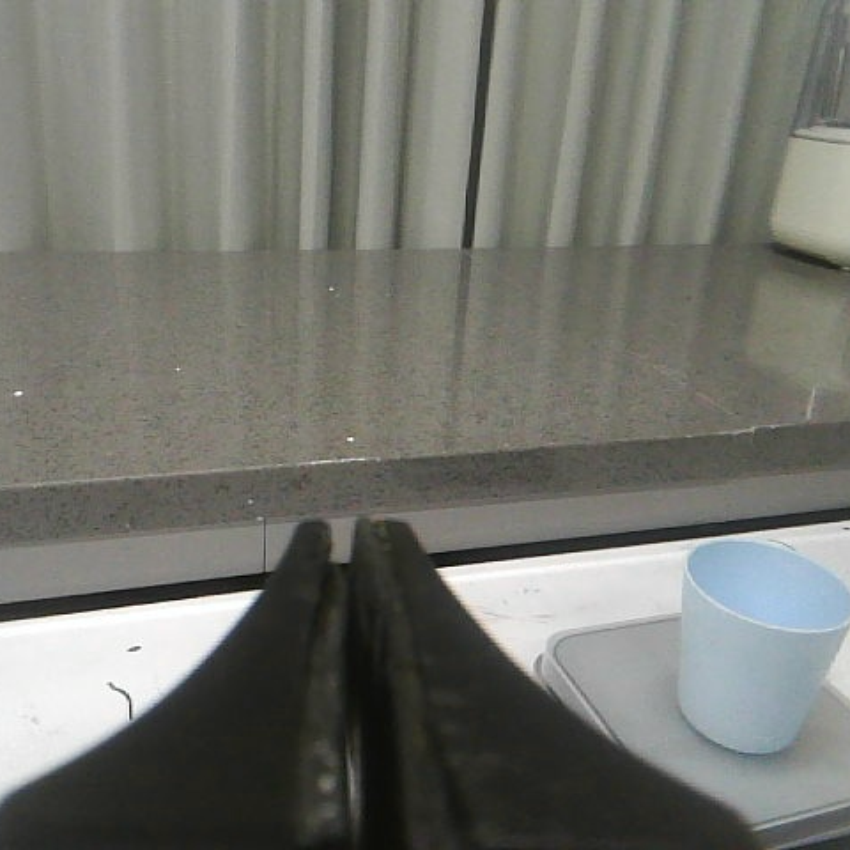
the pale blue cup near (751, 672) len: 102 mm
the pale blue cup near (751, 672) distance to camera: 402 mm
